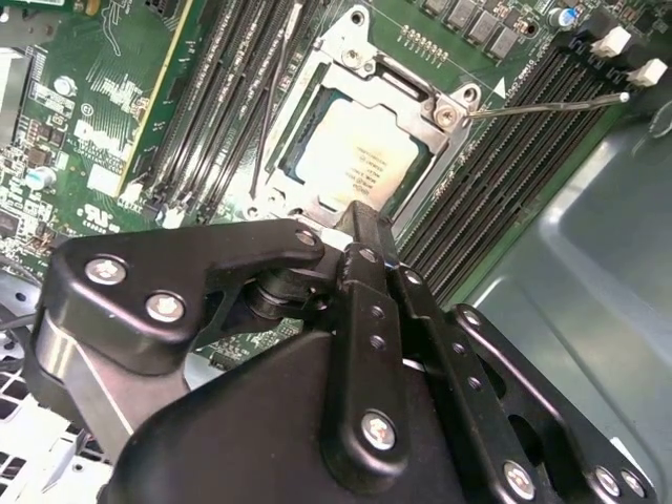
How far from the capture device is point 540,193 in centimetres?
19.7

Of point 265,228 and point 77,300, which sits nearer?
point 77,300

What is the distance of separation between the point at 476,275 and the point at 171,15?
0.182 metres

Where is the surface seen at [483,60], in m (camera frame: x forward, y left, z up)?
(0.172, -0.062, 0.079)

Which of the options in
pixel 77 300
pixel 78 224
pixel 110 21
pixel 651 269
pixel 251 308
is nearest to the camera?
pixel 77 300

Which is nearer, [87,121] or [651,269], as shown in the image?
[651,269]

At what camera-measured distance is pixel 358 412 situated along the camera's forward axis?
6.4cm

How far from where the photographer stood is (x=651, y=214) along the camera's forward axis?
0.500ft

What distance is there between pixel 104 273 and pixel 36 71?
15.6cm

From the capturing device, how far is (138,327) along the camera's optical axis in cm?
6.4

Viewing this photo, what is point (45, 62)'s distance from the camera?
6.73 inches

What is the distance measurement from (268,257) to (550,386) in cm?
7.7

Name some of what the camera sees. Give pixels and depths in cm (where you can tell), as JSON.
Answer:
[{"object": "cpu", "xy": [355, 159], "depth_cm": 18.2}, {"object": "thin wire lever", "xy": [575, 106]}]

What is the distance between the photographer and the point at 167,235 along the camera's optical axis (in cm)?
8.7

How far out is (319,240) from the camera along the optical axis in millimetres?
123

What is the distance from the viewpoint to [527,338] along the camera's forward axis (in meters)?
0.175

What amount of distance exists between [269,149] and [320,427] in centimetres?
14.2

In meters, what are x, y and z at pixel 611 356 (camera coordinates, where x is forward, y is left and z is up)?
(0.138, -0.093, -0.036)
